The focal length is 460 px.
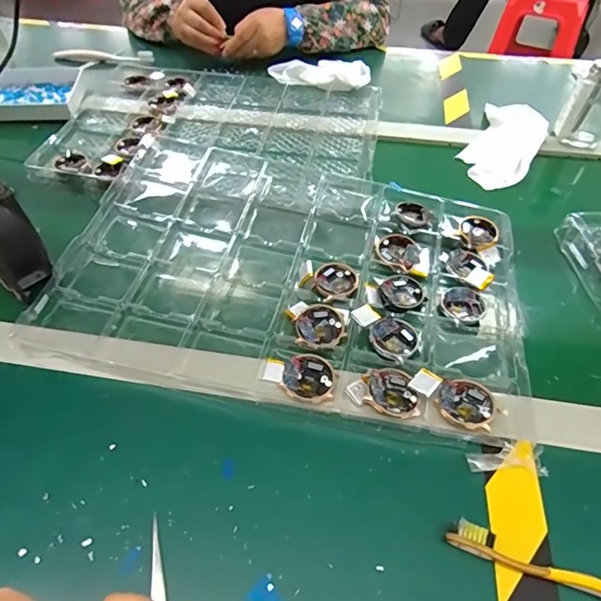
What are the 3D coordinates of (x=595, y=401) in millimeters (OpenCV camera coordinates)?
(248, 85, 385)

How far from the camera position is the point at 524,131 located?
652 mm

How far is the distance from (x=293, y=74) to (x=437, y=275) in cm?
49.0

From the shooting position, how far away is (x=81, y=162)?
59.7cm

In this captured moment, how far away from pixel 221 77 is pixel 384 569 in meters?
0.74

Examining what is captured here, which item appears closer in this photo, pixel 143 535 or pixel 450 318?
pixel 143 535

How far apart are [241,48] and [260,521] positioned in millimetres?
742

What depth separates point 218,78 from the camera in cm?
76.0

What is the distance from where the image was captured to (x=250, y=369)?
1.290 ft

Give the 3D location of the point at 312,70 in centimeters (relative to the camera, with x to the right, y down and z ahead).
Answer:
(2.1, -39.1, 77.7)

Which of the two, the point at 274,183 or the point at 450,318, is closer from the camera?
the point at 450,318

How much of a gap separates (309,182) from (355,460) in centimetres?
35.4

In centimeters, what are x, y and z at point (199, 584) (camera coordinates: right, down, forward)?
(-6.6, 18.5, 29.9)

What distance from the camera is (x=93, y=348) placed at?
40.1 cm

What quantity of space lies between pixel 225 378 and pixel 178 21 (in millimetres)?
680

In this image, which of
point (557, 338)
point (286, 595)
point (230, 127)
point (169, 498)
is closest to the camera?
point (286, 595)

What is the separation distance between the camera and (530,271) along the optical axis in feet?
1.62

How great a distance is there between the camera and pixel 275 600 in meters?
0.29

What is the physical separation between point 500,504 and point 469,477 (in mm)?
26

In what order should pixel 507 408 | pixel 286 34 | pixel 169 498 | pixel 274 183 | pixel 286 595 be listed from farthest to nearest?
1. pixel 286 34
2. pixel 274 183
3. pixel 507 408
4. pixel 169 498
5. pixel 286 595

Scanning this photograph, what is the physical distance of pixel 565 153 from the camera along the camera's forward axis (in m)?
0.64

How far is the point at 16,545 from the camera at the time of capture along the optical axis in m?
0.31

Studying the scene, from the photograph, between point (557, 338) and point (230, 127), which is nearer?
point (557, 338)
